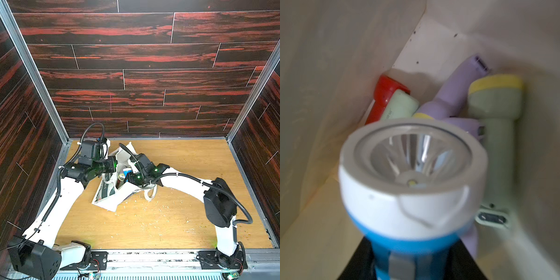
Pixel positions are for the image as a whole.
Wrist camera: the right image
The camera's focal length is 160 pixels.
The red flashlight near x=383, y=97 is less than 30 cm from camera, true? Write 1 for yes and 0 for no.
1
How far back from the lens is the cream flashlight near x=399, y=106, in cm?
Depth: 18.7 cm.
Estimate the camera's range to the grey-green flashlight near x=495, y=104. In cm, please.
14.2 cm from the camera.
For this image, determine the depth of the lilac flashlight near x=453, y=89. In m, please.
It's roughly 0.176 m from the lens.
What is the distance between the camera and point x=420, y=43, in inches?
Maybe 8.3 in.
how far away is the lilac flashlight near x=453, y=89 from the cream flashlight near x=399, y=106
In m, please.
Close to 0.064 m.
